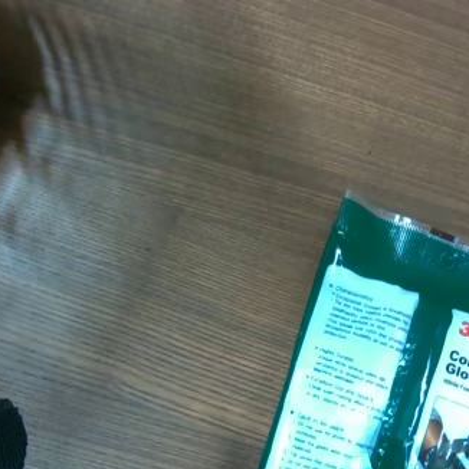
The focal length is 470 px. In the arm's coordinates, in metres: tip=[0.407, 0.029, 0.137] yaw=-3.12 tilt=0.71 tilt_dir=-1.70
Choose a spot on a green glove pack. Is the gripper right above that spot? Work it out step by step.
Green glove pack: pixel (422, 351)
Going straight down, the gripper lands at: (229, 395)
Error right in the image ≈ 0.097 m
Error up in the image ≈ 0.023 m
Image right, in the arm's axes = (cos(yaw), sin(yaw)) = (cos(-3.12), sin(-3.12)) = (-1.000, -0.022)
Image up, in the arm's axes = (-sin(yaw), cos(yaw)) = (0.022, -1.000)
Move = error right × image right + error up × image up = 0.097 × (-1.000, -0.022) + 0.023 × (0.022, -1.000) = (-0.096, -0.025) m
Goal = tip + move = (0.407, 0.029) + (-0.096, -0.025) = (0.311, 0.004) m
Distance to move = √((-0.096)² + (-0.025)²) = 0.099 m
Lined up (within 0.02 m)? 0.099 ≥ 0.02, so no
